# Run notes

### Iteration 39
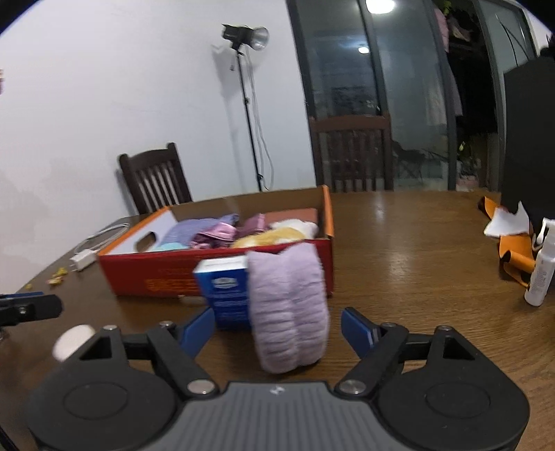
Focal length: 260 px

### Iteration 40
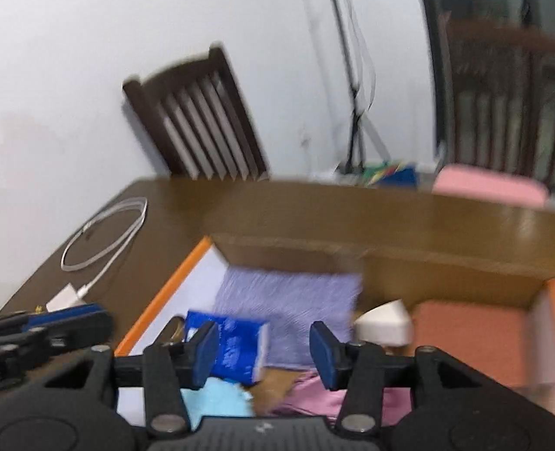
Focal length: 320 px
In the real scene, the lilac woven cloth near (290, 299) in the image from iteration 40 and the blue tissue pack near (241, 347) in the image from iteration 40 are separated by 6.0cm, point to point.
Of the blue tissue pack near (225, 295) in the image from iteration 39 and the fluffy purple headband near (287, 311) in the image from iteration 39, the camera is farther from the blue tissue pack.
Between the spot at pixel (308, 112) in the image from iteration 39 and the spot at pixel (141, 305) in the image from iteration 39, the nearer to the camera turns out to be the spot at pixel (141, 305) in the image from iteration 39.
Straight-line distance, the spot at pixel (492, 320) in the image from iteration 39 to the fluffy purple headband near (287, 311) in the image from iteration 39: 21.2cm.
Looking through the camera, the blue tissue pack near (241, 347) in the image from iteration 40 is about 24.2cm away.
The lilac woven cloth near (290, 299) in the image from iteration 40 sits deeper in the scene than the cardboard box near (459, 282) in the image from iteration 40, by 4.8cm.
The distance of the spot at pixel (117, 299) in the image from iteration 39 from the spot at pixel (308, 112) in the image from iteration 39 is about 185.3cm.
